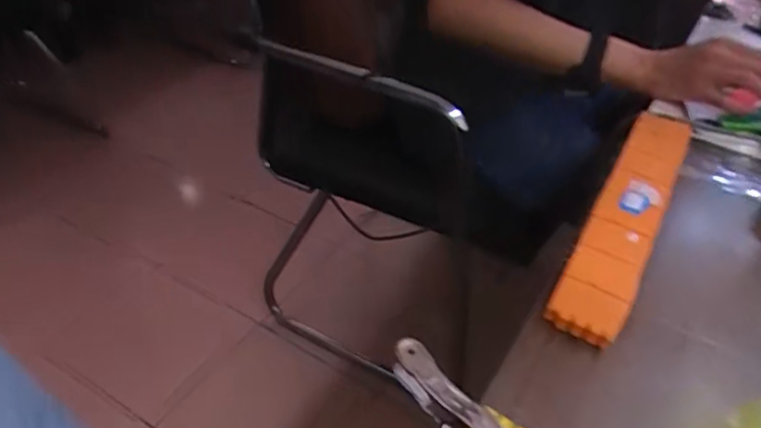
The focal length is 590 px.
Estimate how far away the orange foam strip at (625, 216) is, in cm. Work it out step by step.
Opposite edges: (677, 120), (574, 336)
True span ≈ 21.6 cm
Span in the image = √((677 - 574)² + (336 - 120)²) = 239 px
Depth = focal length × true span / span in the image = 590 × 21.6 / 239 = 53.3 cm
